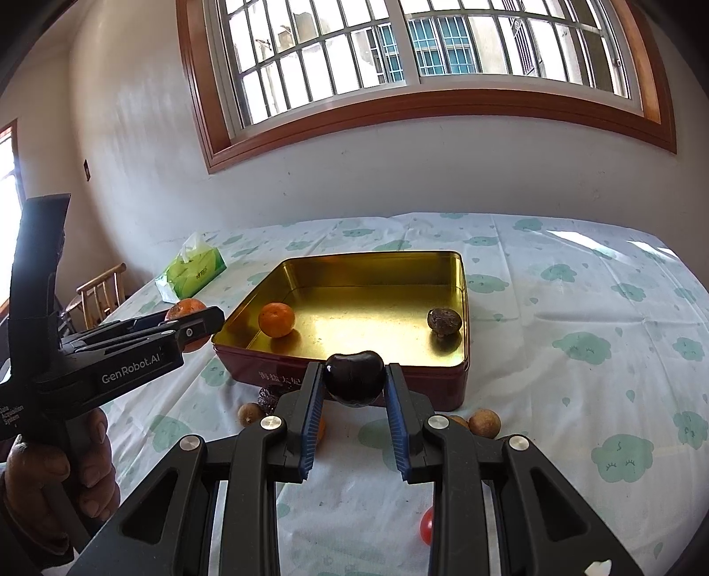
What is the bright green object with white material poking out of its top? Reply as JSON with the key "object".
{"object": "tissue pack"}
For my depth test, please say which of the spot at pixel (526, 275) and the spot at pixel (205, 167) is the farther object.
The spot at pixel (205, 167)
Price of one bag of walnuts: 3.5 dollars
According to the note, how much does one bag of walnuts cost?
3.5 dollars
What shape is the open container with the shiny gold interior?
It is rectangular with rounded corners.
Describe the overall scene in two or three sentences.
Hand-held grippers are being used at a table covered with a pale cloth printed with green clouds. One gripper holds a glossy dark round object in front of an open box with a golden interior, which has an orange fruit and a dark wrinkled item inside. A barred window with a brown frame is set in the pale wall behind the table.
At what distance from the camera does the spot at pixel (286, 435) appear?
Roughly 7.5 cm
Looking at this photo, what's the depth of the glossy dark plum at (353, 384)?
Roughly 10.9 cm
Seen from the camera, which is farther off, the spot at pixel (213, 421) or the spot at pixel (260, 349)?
The spot at pixel (260, 349)
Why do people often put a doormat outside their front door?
It lets people wipe dirt and moisture off their shoes before going inside.
